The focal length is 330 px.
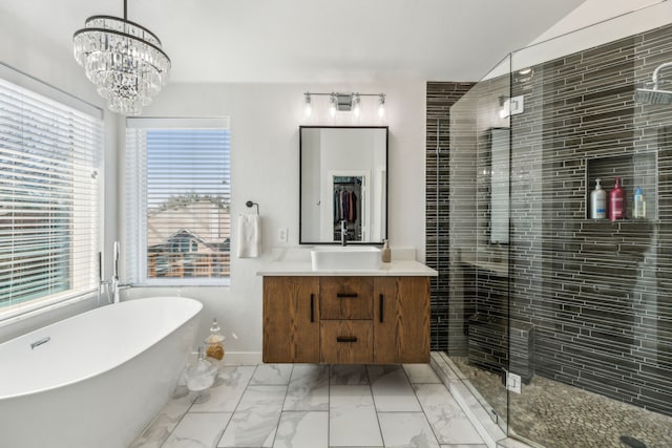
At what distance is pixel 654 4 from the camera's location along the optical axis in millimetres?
1573

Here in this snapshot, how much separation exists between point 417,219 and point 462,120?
851mm

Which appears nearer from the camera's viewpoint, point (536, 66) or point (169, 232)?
point (536, 66)

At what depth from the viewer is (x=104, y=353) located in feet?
7.18

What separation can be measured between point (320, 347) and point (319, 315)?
0.22 metres

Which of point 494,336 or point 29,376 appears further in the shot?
point 494,336

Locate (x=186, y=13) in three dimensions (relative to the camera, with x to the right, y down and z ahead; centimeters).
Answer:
(-83, -117, 180)

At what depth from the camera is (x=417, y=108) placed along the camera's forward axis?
2.74 m

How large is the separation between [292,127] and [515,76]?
1.64m

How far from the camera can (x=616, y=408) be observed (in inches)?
68.1

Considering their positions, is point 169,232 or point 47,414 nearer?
point 47,414

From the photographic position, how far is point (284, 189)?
2744 millimetres

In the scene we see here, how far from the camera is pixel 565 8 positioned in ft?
5.88

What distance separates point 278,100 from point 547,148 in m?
2.01

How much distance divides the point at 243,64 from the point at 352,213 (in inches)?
55.0

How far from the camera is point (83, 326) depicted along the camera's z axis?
2123 millimetres

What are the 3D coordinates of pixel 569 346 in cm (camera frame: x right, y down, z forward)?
(139, 73, 194)

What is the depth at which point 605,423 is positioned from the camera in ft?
5.43

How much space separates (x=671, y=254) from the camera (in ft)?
5.35

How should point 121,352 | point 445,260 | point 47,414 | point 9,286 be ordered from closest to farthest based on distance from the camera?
1. point 47,414
2. point 9,286
3. point 121,352
4. point 445,260

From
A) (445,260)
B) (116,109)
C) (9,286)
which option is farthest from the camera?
(445,260)

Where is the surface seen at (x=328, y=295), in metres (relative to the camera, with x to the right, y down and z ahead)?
(-0.05, 0.47, 2.17)

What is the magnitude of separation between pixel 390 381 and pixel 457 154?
1.79m
